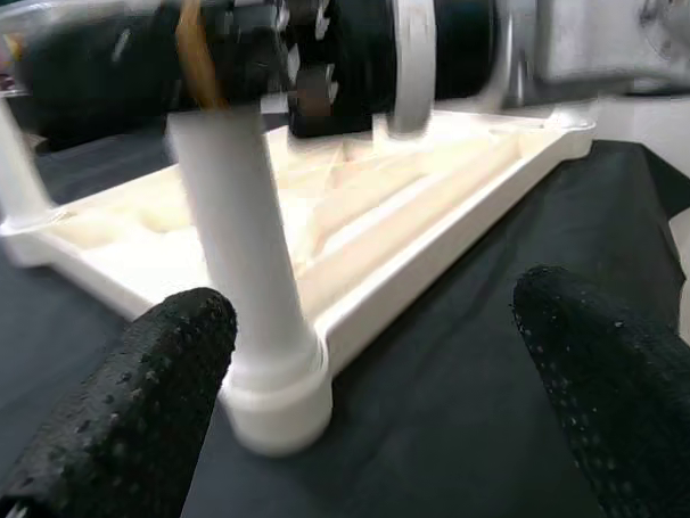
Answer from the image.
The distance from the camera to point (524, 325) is 0.10 m.
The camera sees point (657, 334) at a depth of 0.07 m.
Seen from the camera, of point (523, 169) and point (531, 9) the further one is point (523, 169).
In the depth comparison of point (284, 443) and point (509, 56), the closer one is point (509, 56).
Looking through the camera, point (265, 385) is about 0.21 m away.
